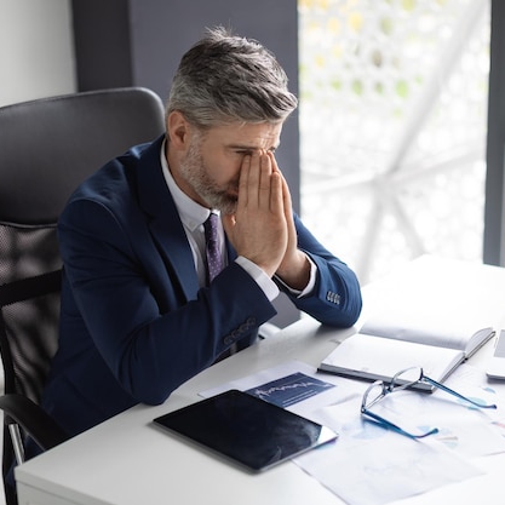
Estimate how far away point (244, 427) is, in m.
1.556
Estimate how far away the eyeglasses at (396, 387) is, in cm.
170.8
